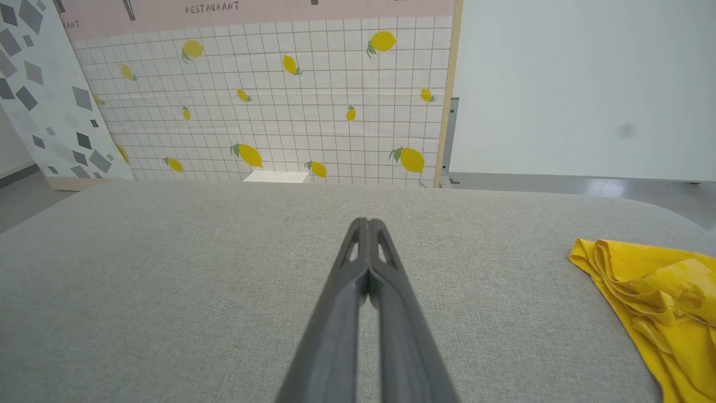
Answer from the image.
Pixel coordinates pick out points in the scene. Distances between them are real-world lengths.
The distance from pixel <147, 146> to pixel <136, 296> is 1080 millimetres.
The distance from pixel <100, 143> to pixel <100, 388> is 1326 millimetres.
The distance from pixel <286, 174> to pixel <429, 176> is 523 millimetres.
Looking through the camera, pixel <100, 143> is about 1115 millimetres away.
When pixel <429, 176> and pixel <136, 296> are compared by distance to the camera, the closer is pixel <136, 296>.
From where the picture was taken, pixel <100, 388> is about 199 millimetres away.
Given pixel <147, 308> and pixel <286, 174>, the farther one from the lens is pixel <286, 174>.
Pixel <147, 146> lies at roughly 1090 millimetres from the camera.
